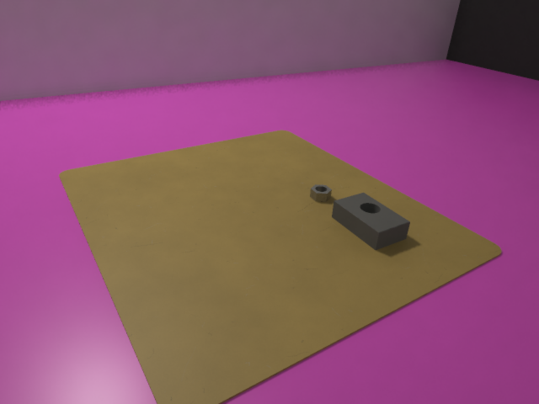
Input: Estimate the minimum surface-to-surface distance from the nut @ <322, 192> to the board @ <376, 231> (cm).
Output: Around 2.6 centimetres.
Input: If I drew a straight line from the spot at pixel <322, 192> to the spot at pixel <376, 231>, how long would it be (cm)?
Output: Around 9.1 centimetres.
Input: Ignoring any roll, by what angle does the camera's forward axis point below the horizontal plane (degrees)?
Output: Around 30 deg.
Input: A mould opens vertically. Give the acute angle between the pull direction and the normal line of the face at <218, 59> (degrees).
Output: Around 90 deg.
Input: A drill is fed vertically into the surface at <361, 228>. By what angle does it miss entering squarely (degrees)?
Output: Around 90 deg.
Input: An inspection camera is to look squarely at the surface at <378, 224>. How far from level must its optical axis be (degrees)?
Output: Around 90 deg.
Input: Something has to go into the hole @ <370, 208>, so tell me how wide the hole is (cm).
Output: Around 1.9 centimetres.
